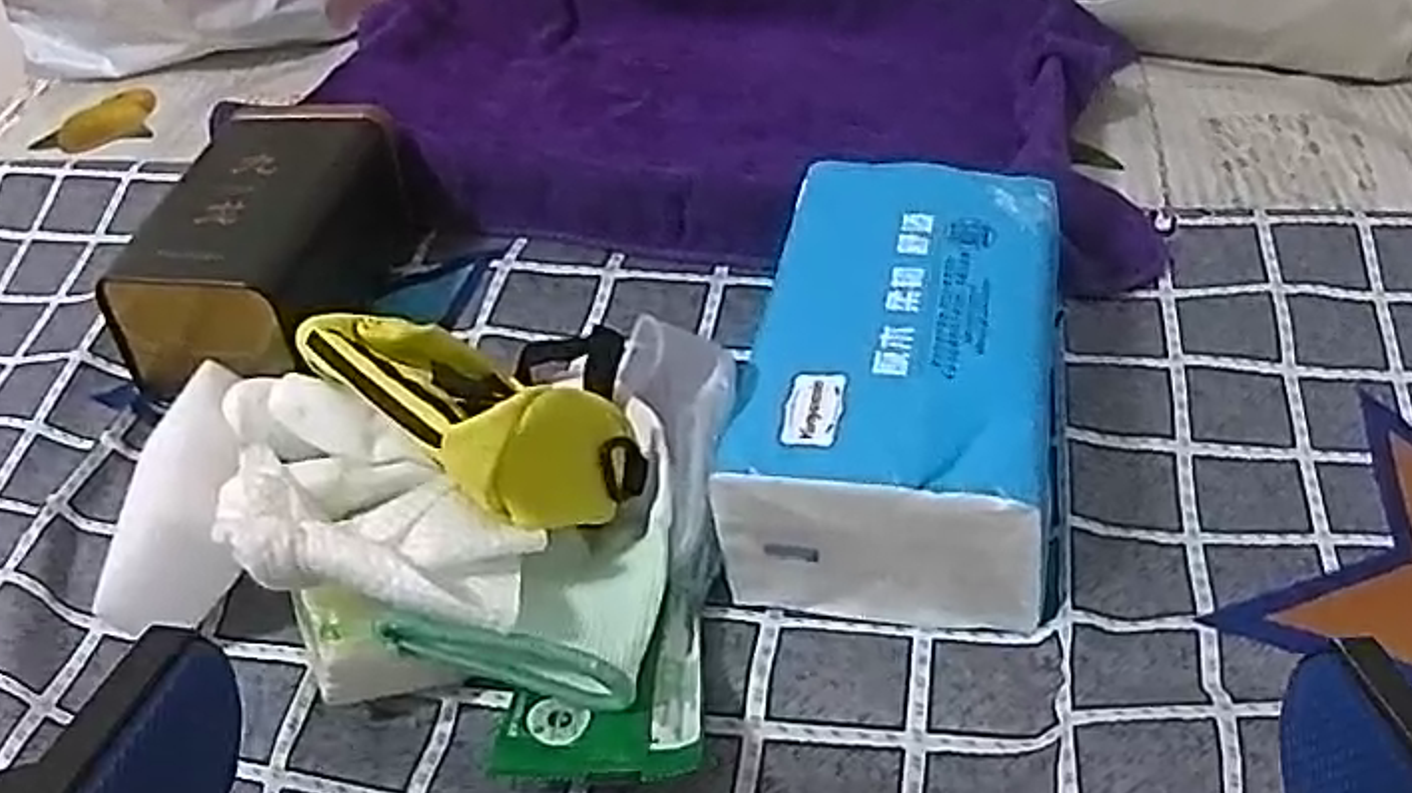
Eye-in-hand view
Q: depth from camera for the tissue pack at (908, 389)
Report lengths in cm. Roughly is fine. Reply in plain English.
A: Seen from the camera, the tissue pack at (908, 389) lies at a depth of 33 centimetres.
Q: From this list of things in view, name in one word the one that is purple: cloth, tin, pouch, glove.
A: Cloth
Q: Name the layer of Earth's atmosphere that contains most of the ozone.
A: The stratosphere
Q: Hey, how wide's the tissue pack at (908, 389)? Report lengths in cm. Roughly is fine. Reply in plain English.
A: In reality, the tissue pack at (908, 389) is 9 centimetres wide.
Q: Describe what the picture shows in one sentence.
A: Several household items, including a dark tin, a yellow pouch, white gloves and a blue-and-white package, sit on a grey checked fabric in front of a purple cloth.
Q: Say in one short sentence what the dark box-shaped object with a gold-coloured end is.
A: It looks like a dark tin or canister with Chinese characters on its side.
